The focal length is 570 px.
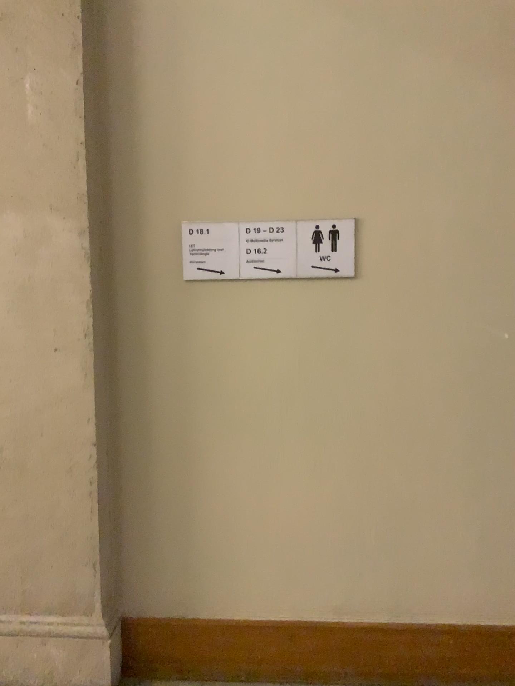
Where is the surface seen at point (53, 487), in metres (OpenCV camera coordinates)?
(-0.74, 0.56, 2.09)

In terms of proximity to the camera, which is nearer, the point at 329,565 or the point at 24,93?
the point at 24,93

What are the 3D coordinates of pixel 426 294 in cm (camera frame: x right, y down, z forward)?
(62, -15, 207)

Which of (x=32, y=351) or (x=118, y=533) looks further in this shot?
(x=118, y=533)

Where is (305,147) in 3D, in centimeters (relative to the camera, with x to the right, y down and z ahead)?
(18, -68, 205)

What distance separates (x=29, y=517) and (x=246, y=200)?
1.42 metres

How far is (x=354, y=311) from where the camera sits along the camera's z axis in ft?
6.88

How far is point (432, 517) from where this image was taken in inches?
84.1

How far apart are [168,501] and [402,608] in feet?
3.22

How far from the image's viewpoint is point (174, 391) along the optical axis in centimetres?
217

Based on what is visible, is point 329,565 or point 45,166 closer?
point 45,166

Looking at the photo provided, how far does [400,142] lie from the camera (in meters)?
2.03

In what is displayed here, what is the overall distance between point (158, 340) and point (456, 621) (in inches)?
61.1

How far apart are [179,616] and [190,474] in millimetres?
574

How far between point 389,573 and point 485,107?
5.71 feet

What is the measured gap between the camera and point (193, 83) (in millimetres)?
2062

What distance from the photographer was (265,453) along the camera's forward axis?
2162 millimetres

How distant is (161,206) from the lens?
211 cm

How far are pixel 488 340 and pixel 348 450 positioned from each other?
647mm

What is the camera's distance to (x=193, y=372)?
216cm

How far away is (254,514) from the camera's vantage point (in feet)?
7.17
